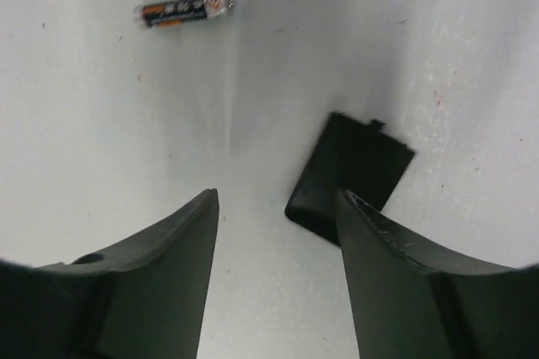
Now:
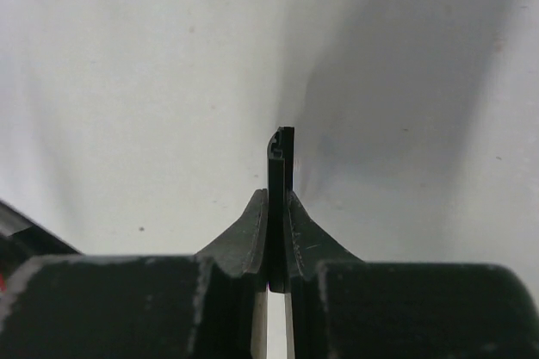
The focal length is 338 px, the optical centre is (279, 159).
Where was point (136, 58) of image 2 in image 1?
[65, 105]
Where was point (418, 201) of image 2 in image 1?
hidden
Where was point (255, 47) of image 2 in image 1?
[215, 98]
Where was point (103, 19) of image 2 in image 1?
[12, 60]
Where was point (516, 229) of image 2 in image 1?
[453, 239]
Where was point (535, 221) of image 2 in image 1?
[467, 231]
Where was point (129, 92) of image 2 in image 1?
[57, 142]
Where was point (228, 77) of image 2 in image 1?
[186, 126]
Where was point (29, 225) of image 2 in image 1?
out of view
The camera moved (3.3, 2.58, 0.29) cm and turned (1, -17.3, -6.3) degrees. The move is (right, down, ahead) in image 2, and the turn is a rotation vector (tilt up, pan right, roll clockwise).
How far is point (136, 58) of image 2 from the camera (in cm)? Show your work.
In image 1: (65, 105)
Lens distortion: small
Without the rotation = (65, 105) rotated by (-1, 17.3, 6.3) degrees = (194, 102)
Disparity in x = 194 - 136 = 58 px
Pixels from centre = 194 - 279 = -85 px
Depth = (focal length * move right - pixels from centre * move ahead) / disparity = (338 * 3.3 - (-85) * 0.29) / 58 = (1115.4 - (-24.65)) / 58 = 1140.05 / 58 = 19.7 cm
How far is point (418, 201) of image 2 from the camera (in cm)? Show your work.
In image 1: hidden, so can't triangulate
Depth by eye ~ 13.9 cm
